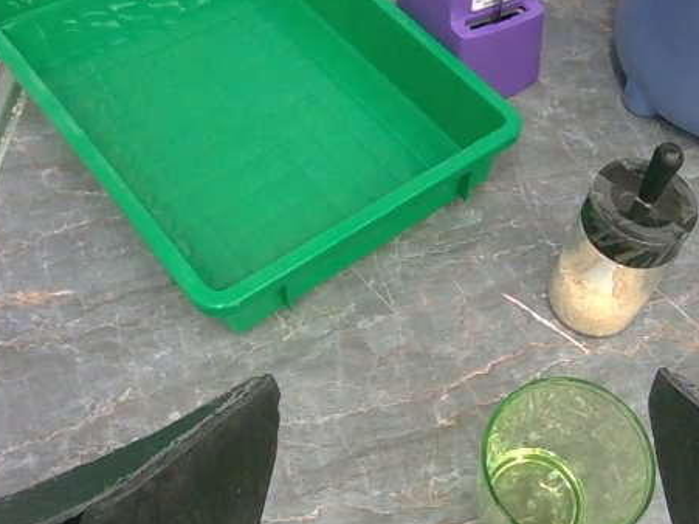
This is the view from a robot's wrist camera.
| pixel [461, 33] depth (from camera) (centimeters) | 49.2 |
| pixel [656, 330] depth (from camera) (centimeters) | 42.6 |
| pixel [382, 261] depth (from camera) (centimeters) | 46.3 |
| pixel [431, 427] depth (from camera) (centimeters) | 39.7 |
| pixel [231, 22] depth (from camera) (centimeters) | 59.0 |
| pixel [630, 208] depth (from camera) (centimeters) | 34.7 |
